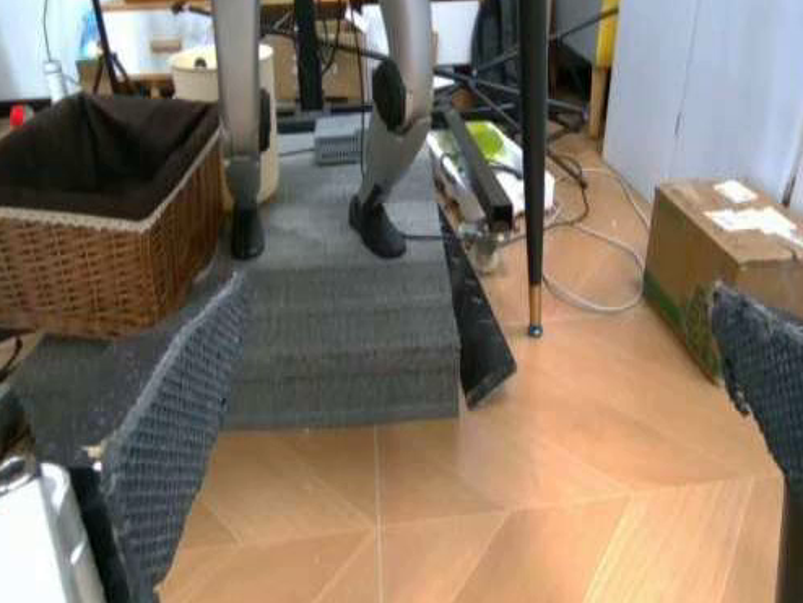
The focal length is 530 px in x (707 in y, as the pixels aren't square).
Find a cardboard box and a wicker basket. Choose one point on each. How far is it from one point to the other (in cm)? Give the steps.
Cardboard box: at (729, 267), depth ≈ 95.5 cm
Wicker basket: at (85, 226), depth ≈ 85.9 cm
Difference in the image plane ≈ 112.4 cm
Depth difference = 95.5 - 85.9 = 9.6 cm
Distance = √(difference in the image plane² + depth difference²) = √(112.4² + 9.6²) = 112.8 cm
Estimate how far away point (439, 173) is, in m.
1.732
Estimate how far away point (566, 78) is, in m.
2.518
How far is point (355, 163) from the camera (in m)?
1.577
